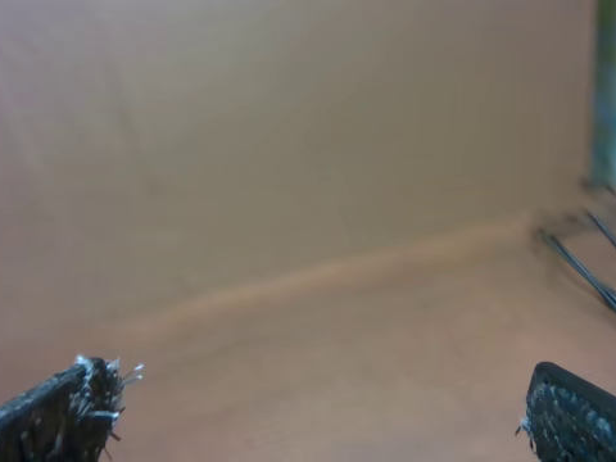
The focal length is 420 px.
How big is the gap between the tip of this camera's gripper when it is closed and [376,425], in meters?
0.30

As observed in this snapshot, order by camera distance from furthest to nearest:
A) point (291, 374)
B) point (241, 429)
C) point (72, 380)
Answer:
point (291, 374), point (241, 429), point (72, 380)

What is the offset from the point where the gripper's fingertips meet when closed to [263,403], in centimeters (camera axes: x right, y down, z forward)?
(-4.7, 13.6, 31.8)

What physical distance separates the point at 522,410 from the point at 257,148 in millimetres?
453

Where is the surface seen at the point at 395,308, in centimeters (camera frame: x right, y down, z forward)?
(10.7, 9.4, 50.1)

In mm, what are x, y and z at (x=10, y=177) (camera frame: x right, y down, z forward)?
(-410, -74, 591)

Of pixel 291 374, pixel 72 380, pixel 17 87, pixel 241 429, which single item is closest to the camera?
pixel 72 380

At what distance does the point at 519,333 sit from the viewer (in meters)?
0.41

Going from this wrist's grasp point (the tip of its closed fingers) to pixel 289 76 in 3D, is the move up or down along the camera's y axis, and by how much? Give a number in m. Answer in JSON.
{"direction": "up", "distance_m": 0.246}

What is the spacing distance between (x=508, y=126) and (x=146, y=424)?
2.033 feet

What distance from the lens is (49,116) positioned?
0.57 meters

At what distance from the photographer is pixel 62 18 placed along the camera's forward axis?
528 mm

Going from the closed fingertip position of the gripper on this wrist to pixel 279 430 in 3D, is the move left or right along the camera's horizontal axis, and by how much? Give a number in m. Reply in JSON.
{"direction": "left", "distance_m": 0.030}

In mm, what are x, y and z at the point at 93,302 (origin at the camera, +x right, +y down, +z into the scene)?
(-335, 111, 665)

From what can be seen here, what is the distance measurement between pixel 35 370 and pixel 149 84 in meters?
0.42

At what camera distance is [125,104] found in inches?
22.39

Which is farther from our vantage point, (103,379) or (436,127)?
(436,127)

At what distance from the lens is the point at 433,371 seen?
394 millimetres

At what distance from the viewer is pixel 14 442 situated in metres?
0.07

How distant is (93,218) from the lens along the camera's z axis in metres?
0.62

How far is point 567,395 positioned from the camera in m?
0.08

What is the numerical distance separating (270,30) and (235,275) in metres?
0.36

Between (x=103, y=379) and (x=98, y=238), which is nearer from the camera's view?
(x=103, y=379)

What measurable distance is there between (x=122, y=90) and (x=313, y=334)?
406 mm

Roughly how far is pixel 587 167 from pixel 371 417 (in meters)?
0.56

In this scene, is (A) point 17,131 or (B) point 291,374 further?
(A) point 17,131

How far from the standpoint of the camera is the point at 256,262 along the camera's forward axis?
0.66 meters
